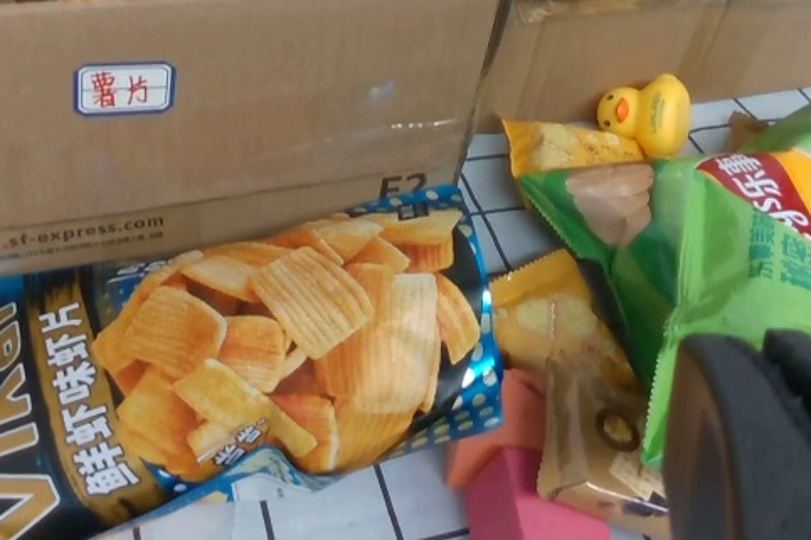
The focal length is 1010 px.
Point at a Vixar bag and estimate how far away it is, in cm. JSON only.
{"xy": [243, 370], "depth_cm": 36.9}
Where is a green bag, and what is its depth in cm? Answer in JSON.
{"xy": [764, 221], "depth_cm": 39.8}
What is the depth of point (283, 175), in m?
0.467
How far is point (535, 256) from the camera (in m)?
0.510
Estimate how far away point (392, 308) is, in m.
0.376
